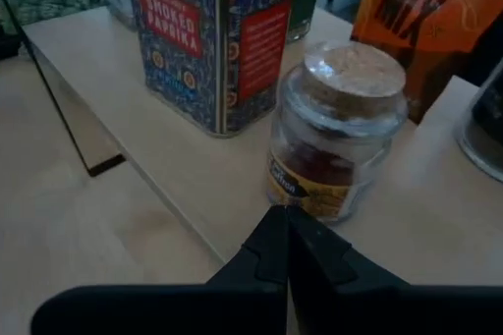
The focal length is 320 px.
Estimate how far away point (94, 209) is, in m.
0.29
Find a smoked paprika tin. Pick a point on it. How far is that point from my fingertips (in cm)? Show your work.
Where the fingertips would meet: at (288, 219), depth ≈ 10.9 cm
Smoked paprika tin: at (209, 45), depth ≈ 12.0 cm
Forward = object depth - fingertip depth = 12.0 - 10.9 = 1.1 cm
Right of the fingertips ≈ -2.9 cm
Down from the fingertips ≈ -6.3 cm
Distance = √(forward² + right² + down²) = √(1.1² + (-2.9)² + (-6.3)²) = 7.0 cm
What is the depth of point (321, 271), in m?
0.06
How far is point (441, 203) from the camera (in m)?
0.13
